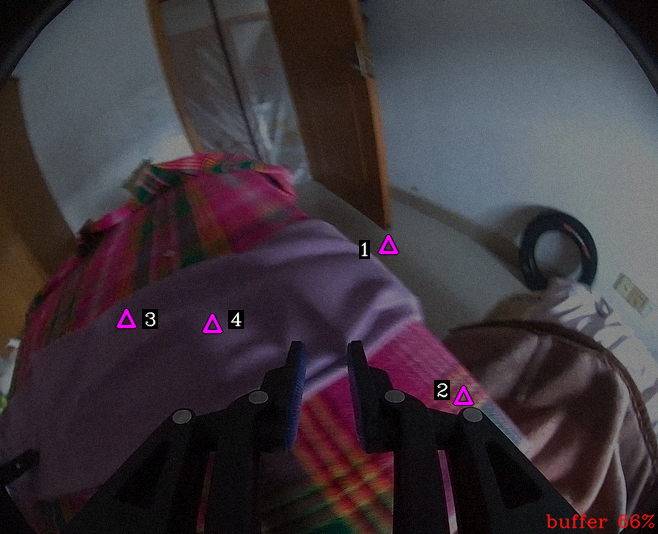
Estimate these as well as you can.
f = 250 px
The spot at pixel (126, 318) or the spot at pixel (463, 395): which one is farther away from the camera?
The spot at pixel (126, 318)
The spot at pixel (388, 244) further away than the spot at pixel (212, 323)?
Yes
